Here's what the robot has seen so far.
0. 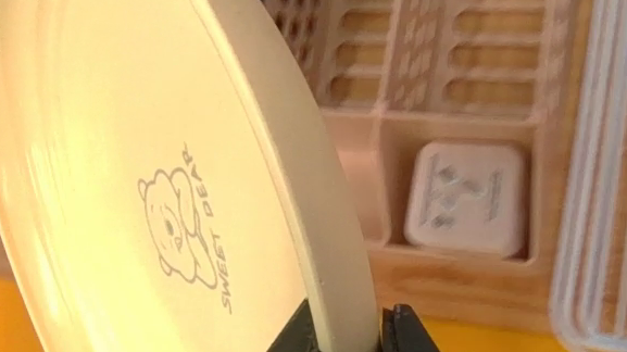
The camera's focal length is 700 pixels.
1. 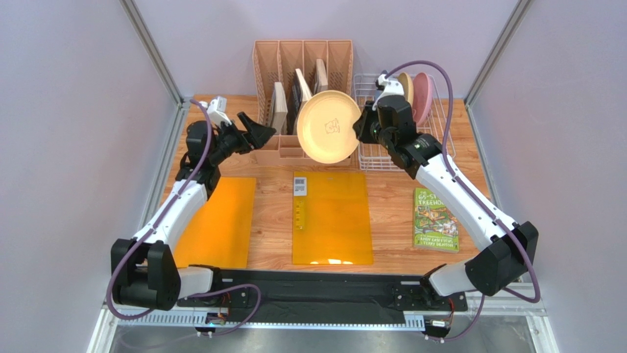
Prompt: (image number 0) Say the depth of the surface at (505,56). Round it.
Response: 44 cm

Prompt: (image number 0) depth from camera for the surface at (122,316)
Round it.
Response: 24 cm

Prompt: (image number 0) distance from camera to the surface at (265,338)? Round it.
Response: 17 cm

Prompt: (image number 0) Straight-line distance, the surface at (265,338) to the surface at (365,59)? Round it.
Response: 33 cm

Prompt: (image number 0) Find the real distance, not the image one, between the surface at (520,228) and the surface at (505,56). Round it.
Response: 13 cm

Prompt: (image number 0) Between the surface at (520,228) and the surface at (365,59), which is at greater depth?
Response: The surface at (365,59)

